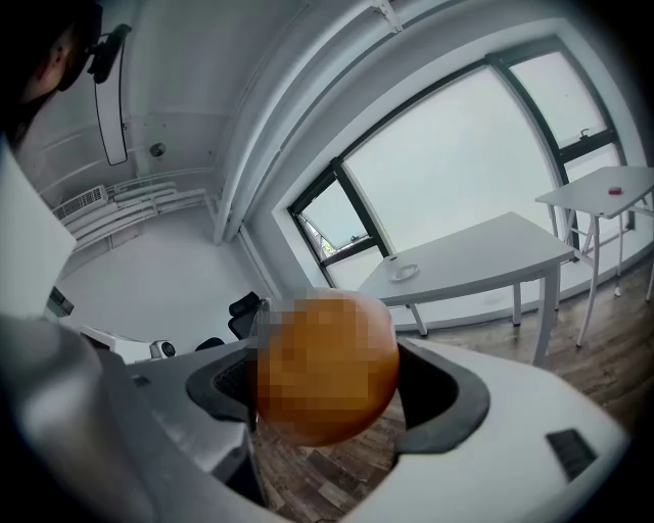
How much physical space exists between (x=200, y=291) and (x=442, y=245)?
274.5cm

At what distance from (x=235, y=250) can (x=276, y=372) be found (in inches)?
106.64

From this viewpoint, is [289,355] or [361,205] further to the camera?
[361,205]

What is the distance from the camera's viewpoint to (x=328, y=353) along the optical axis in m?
0.067

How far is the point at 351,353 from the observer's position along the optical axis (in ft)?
0.224

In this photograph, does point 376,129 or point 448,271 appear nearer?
point 448,271

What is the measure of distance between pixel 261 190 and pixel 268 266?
3.784 ft

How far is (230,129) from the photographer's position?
142.1cm

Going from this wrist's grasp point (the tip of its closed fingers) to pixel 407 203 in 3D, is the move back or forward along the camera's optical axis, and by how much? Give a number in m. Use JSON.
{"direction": "forward", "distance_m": 1.102}

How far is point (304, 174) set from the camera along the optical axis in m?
1.355

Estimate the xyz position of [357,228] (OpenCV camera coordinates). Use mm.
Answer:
(339, -381, 1789)

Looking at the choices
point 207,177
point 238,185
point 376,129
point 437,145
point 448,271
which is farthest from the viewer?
point 207,177

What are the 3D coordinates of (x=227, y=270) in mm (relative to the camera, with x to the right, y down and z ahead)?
(-1570, 151, 2153)

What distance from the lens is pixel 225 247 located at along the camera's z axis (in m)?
2.217

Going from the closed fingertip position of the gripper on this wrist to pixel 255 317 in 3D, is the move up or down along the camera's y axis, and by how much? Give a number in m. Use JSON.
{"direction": "down", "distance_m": 0.514}

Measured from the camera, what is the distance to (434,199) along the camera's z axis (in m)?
1.058

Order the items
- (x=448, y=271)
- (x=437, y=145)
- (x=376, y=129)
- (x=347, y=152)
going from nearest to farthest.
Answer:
1. (x=448, y=271)
2. (x=437, y=145)
3. (x=376, y=129)
4. (x=347, y=152)

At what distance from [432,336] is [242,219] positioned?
2472 mm

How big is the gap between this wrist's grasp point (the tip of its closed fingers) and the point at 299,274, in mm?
1870

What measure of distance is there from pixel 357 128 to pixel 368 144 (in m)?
0.225

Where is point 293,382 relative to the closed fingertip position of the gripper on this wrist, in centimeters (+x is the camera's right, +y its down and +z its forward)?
(-0.9, 0.5, -4.5)

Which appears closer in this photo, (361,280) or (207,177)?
(361,280)

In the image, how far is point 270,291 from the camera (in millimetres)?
2216

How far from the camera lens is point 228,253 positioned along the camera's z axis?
222.4 cm

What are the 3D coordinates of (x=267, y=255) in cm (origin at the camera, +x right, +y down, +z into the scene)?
(-94.3, -7.1, 228.8)

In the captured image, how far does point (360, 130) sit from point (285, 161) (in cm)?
77.0

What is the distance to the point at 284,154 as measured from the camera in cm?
126.0
